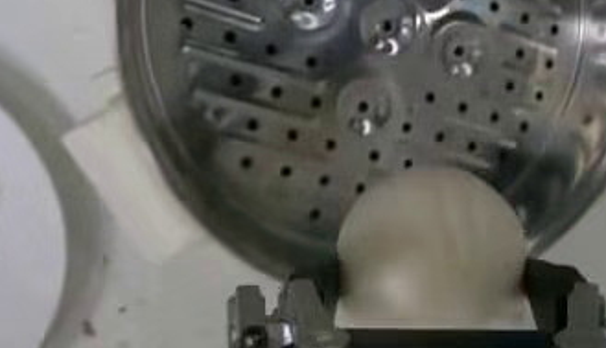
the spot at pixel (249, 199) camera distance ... 38.6cm.
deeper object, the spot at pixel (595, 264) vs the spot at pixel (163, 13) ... The spot at pixel (595, 264).
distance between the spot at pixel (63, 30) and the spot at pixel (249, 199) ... 21.1cm.
